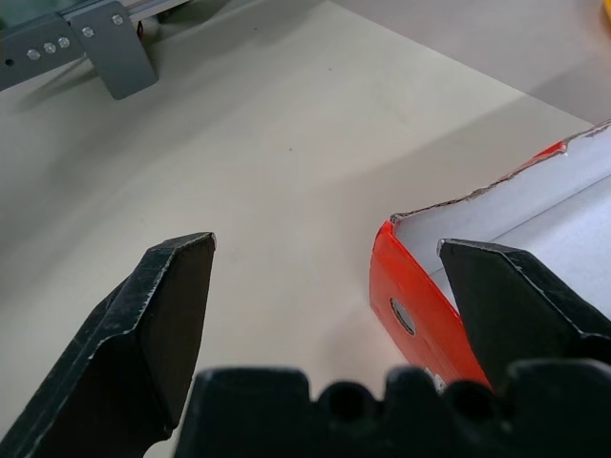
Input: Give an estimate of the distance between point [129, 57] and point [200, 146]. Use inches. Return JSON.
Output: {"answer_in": 3.7}
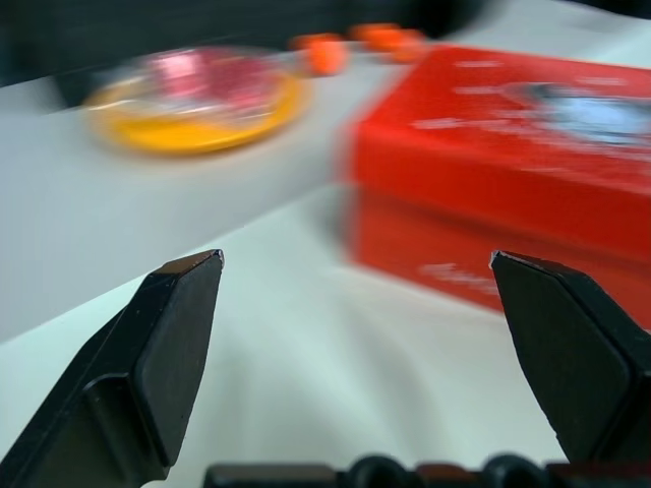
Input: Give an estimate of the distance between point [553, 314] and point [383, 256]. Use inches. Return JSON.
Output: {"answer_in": 5.0}
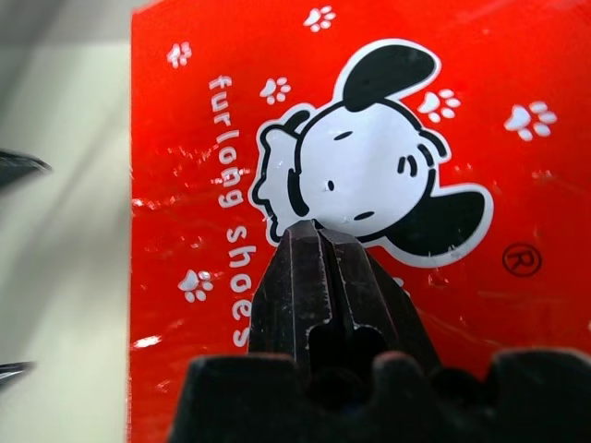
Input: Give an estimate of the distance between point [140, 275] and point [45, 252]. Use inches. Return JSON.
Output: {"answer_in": 5.7}
